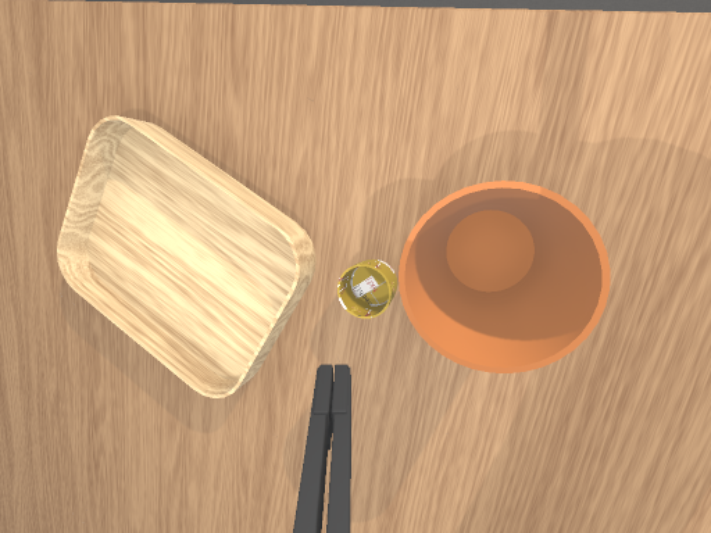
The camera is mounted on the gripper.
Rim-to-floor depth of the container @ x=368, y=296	2.7 cm
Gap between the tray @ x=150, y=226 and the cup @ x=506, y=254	9.4 cm
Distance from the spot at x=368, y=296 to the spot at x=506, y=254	10.4 cm
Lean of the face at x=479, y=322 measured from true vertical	8°
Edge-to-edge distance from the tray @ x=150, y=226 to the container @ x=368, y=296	3.0 cm
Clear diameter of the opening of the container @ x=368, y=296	3.6 cm
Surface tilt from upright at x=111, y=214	90°
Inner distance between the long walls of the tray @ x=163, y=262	16.6 cm
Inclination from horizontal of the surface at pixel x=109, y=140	90°
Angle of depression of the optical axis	69°
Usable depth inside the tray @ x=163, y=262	2.7 cm
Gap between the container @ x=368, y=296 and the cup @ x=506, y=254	3.1 cm
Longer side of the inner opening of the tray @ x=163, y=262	21.4 cm
